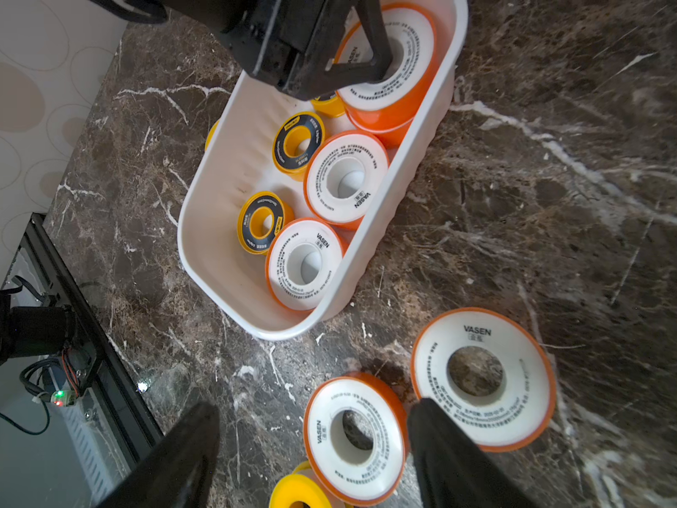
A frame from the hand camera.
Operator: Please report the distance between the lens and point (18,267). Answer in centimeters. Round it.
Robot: About 51 cm from the camera.
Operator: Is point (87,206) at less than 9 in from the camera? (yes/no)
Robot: no
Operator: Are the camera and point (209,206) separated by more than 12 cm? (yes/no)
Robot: yes
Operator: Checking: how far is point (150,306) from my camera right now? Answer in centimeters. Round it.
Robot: The depth is 33 cm.
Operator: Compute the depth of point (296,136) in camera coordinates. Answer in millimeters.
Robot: 260 mm or so.
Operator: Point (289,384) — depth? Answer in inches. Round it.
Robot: 10 in or so.
